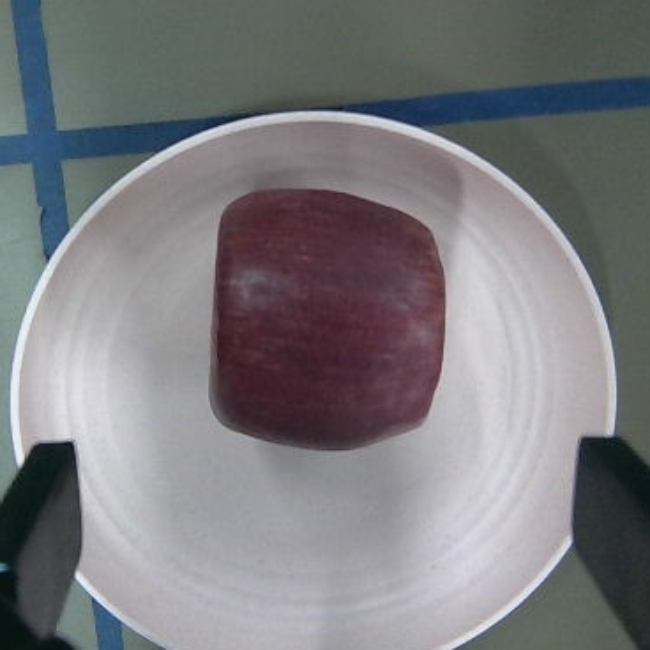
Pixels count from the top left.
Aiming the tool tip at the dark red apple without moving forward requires 0.4 centimetres right and 1.8 centimetres up.
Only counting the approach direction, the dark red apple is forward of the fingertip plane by 5.6 centimetres.
